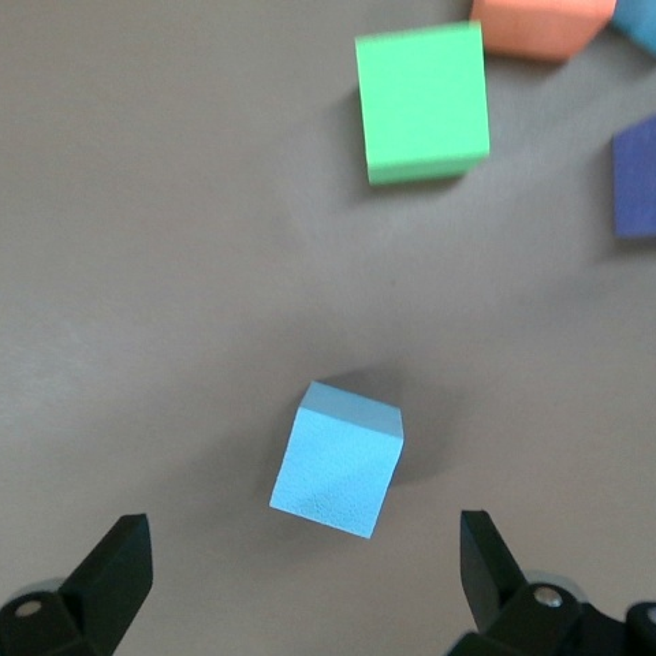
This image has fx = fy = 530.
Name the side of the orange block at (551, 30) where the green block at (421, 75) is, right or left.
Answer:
left
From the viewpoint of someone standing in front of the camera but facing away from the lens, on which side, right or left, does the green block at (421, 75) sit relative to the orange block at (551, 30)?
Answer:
left
